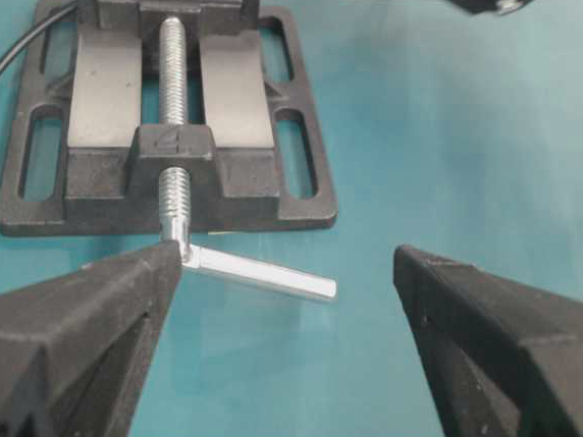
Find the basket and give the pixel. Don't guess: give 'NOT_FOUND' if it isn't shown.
NOT_FOUND
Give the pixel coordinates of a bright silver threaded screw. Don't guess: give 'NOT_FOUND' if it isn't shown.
(171, 86)
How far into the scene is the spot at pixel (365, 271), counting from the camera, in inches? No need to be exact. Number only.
13
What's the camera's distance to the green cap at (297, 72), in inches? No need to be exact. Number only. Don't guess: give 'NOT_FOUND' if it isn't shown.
NOT_FOUND
